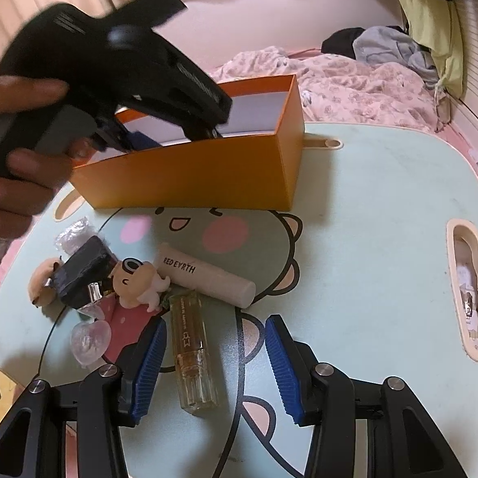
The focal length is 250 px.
In a horizontally flipped, selfie-style version of this photo, is the small figurine at (139, 284) on the right or left? -> right
The small figurine at (139, 284) never gets reached by a sideways scan starting at the image centre if the scan goes which way, left or right? -> right
